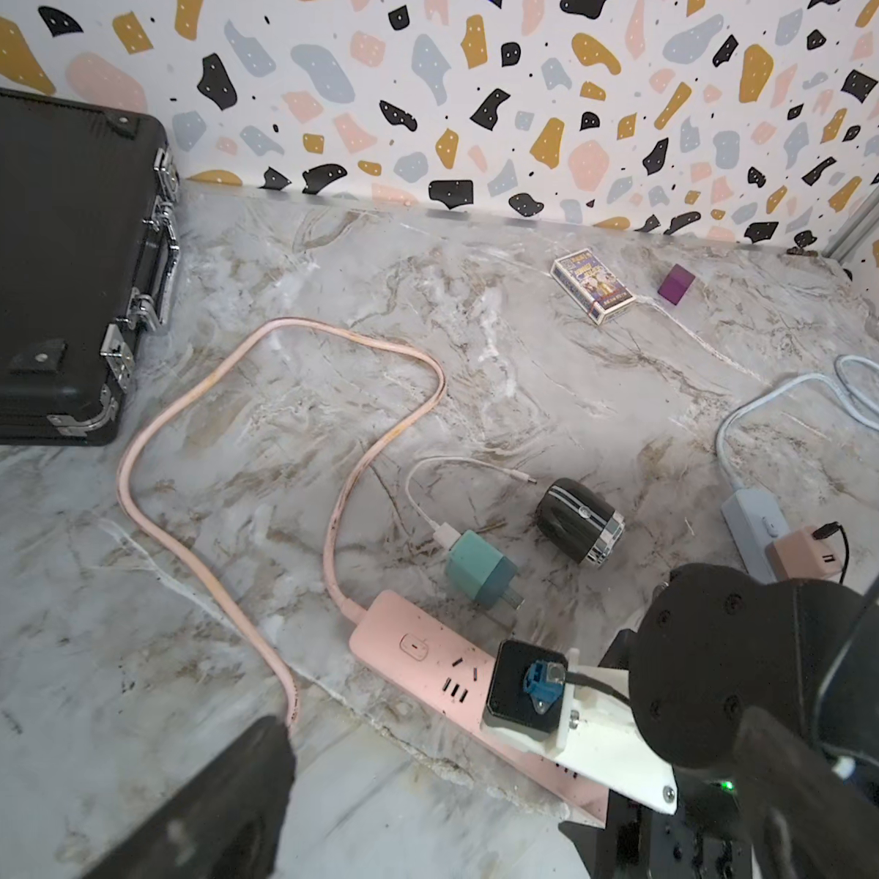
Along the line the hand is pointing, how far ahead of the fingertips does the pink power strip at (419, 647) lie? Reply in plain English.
0.169 m in the pointing direction.

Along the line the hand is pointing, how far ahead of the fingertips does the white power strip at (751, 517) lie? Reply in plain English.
0.314 m in the pointing direction.

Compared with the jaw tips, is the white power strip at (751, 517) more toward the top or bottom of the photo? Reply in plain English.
The white power strip at (751, 517) is nearer the top of the photo than the jaw tips.

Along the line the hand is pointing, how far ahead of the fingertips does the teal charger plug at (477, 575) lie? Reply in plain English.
0.205 m in the pointing direction.

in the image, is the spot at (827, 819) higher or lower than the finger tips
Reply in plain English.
In the image, the spot at (827, 819) appears lower than the finger tips.

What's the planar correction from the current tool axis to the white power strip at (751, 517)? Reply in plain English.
Move 0.218 m right and 0.160 m down.

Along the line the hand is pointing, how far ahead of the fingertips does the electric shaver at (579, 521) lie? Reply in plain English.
0.261 m in the pointing direction.

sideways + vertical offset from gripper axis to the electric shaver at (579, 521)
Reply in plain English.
It's 0.053 m right and 0.129 m down.

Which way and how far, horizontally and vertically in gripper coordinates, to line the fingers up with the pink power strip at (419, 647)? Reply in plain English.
Shift 0.060 m left and 0.158 m down.

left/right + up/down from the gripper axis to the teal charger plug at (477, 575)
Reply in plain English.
You'd move 0.024 m left and 0.133 m down.

